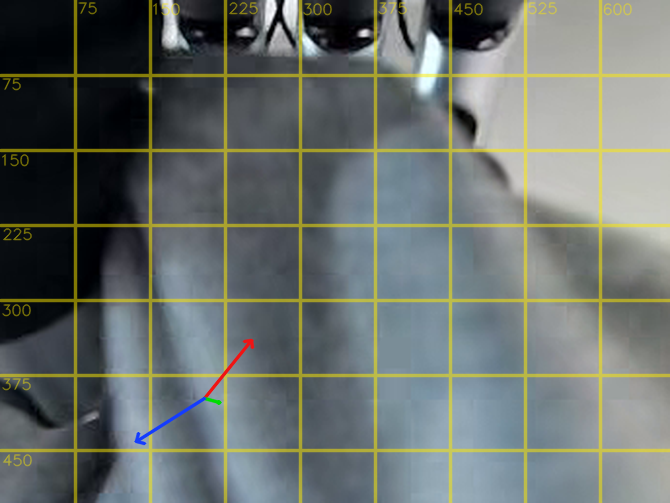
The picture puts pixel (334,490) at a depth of 7.6 centimeters.
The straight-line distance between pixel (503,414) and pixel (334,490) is 2.3 centimeters.
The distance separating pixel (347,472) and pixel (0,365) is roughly 5.8 centimeters.
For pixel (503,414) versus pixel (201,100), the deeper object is pixel (201,100).
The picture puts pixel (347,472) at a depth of 7.7 centimeters.
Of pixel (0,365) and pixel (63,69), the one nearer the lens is pixel (63,69).
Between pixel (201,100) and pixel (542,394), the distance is 6.7 centimeters.
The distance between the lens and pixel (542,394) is 7.7 centimeters.
